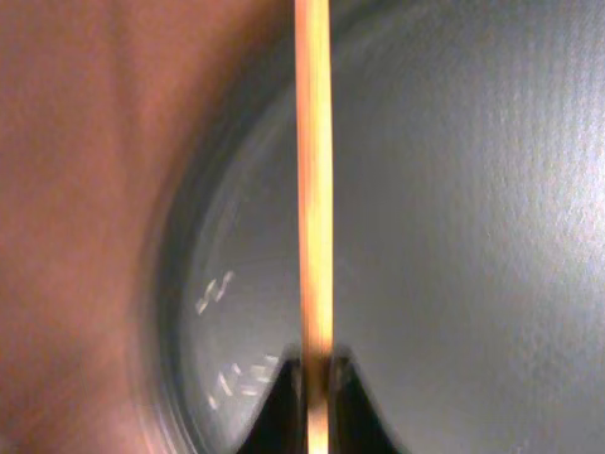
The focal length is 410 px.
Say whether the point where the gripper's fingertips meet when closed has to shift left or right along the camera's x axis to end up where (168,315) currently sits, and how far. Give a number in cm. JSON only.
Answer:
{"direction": "left", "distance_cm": 6.6}

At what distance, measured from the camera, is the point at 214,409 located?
0.21 metres

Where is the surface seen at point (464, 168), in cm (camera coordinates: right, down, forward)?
(6.3, -2.3, 15.7)

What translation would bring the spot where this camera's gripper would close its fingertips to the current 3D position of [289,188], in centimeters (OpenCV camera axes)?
(-0.9, -5.0, 7.3)

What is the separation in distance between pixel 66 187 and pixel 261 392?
0.427 feet

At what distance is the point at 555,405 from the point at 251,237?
16.0 centimetres

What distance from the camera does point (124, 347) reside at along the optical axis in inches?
8.07

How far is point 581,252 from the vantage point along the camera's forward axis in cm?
16.1

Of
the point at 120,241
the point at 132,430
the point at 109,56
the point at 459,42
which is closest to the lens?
the point at 459,42

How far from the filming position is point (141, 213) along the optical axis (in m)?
0.18

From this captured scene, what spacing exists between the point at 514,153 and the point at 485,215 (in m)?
0.03

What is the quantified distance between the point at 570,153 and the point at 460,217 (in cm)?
4.6

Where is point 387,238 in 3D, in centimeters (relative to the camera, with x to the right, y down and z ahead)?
(3.6, 0.5, 17.0)

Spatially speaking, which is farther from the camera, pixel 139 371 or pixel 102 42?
pixel 139 371

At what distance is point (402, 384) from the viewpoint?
0.19 m

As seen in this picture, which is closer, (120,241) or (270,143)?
(270,143)

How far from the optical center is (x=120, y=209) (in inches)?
7.23

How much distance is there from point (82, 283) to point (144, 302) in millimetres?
33

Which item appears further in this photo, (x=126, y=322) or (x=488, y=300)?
(x=126, y=322)

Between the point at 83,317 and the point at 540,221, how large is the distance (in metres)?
0.21

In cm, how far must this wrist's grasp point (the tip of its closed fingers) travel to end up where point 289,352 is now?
10.0

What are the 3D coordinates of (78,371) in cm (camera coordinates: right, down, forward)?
(-11.4, 7.4, 21.3)

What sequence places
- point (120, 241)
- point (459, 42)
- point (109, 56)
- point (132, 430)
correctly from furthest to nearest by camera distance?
point (132, 430) → point (120, 241) → point (109, 56) → point (459, 42)

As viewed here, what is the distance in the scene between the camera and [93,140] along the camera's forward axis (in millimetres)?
176

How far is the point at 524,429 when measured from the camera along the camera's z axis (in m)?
0.19

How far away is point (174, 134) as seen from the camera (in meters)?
0.17

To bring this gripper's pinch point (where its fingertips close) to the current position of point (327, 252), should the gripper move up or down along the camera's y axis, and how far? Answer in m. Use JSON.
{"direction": "up", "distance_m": 0.023}
